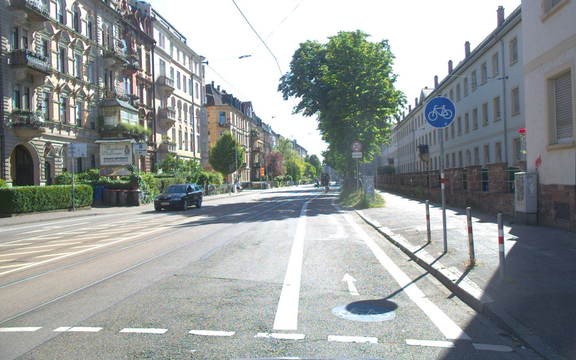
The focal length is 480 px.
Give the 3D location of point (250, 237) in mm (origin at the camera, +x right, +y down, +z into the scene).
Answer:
(-1153, 1566, 13282)

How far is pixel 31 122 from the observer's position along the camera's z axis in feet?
109

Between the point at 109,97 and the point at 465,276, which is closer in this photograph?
the point at 465,276

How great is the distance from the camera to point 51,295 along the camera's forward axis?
22.9 feet

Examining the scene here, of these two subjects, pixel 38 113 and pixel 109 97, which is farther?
pixel 109 97

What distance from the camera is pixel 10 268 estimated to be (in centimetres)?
943

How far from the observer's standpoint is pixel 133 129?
4308 cm

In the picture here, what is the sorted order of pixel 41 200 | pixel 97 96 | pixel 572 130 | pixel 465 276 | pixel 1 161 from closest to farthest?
pixel 465 276 → pixel 572 130 → pixel 41 200 → pixel 1 161 → pixel 97 96

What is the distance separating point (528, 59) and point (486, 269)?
767cm

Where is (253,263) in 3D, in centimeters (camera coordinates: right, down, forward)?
(-75, 158, 925)

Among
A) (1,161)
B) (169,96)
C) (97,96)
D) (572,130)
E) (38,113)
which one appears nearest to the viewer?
(572,130)

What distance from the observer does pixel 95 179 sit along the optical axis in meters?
36.0

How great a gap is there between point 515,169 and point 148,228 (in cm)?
1243

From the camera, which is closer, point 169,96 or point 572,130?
point 572,130

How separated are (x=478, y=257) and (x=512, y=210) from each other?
7.17 metres

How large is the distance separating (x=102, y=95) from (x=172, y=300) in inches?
1593

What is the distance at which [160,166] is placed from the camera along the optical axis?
49502mm

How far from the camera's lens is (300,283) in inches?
293

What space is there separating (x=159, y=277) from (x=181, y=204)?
19907 mm

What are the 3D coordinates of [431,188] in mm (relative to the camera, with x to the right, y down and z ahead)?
(7778, 629, 27147)

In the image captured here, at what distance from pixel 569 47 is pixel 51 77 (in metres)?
34.6

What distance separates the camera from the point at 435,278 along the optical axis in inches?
310

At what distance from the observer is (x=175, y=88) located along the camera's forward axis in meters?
62.9
